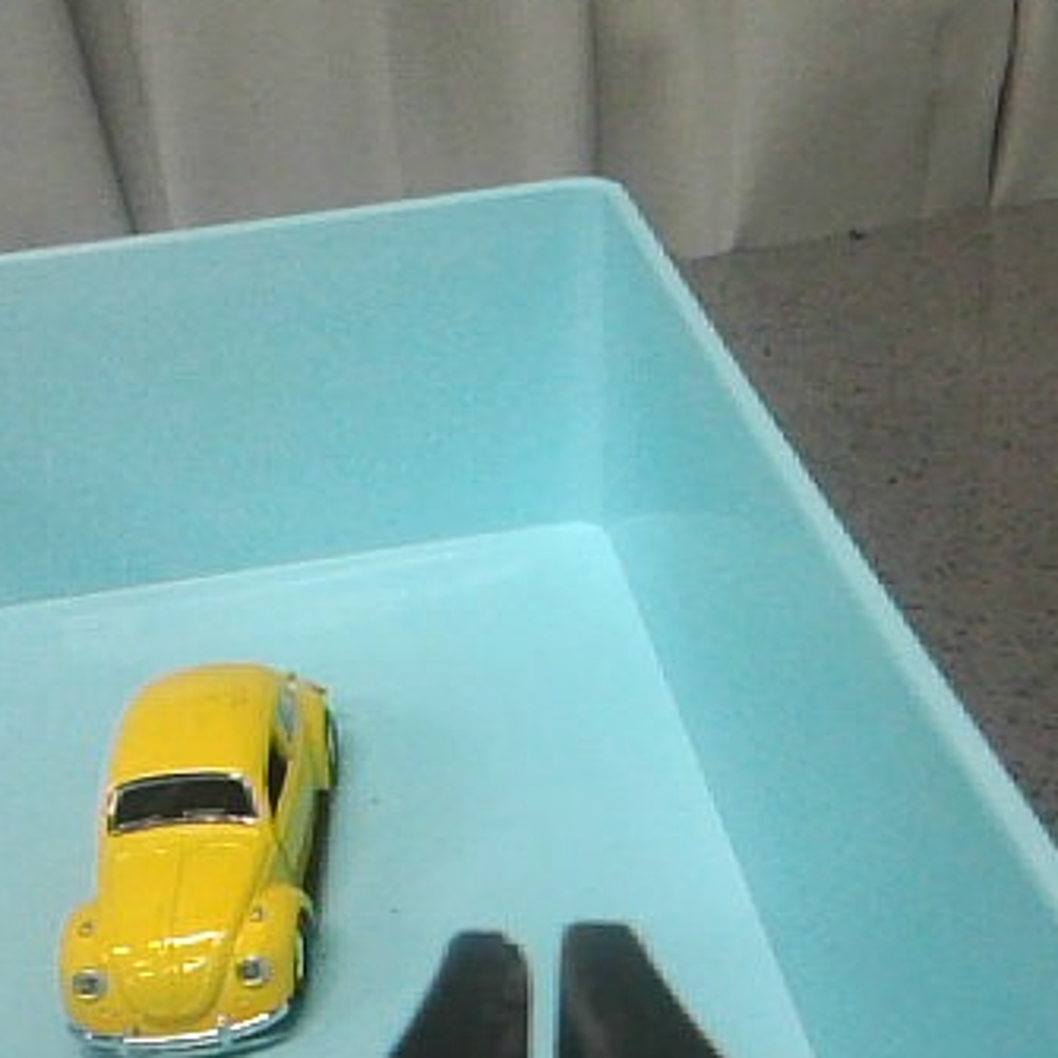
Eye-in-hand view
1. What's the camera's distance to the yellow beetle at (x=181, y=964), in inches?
11.8
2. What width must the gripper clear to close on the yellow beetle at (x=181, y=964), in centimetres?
4.3
